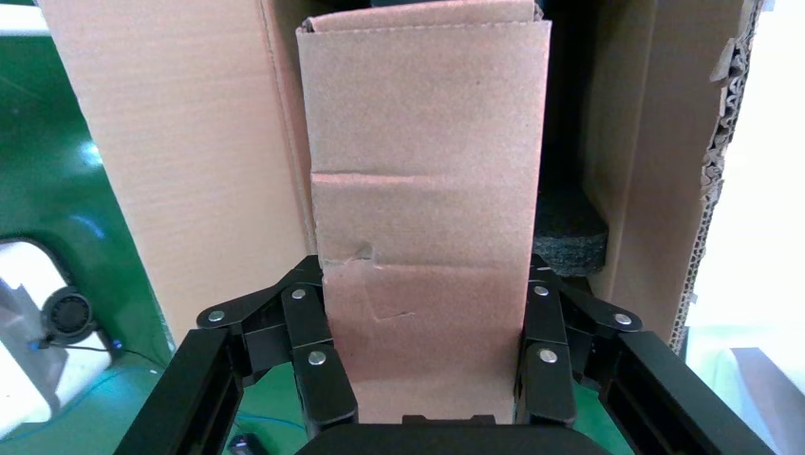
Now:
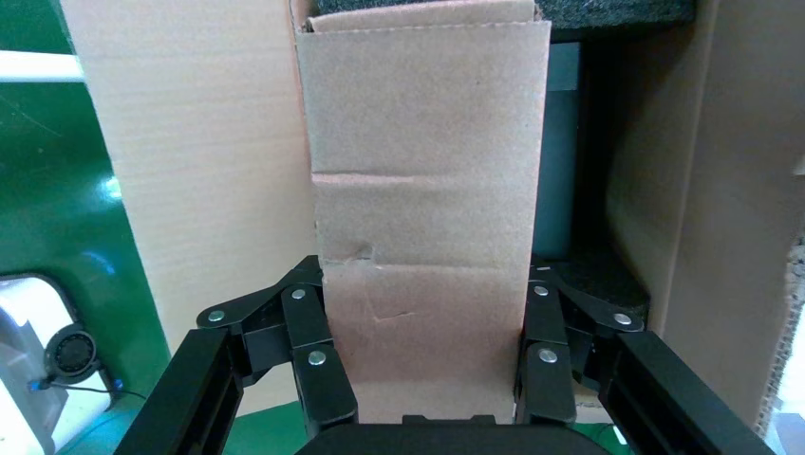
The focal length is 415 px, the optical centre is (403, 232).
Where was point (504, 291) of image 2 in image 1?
moved
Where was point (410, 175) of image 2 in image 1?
moved
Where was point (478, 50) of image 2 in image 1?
moved
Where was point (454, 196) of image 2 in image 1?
moved
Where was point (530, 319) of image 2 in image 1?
on the gripper
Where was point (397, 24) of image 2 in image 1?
moved
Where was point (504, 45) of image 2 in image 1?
moved
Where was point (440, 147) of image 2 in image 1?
moved
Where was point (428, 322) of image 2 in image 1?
moved
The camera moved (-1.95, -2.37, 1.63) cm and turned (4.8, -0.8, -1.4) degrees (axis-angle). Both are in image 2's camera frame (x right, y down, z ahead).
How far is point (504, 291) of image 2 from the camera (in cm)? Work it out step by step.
Match in image 1: it moved, so can't triangulate
Depth ~ 11.1 cm
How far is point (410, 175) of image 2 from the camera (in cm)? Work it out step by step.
Match in image 1: it moved, so can't triangulate
Depth ~ 10.2 cm
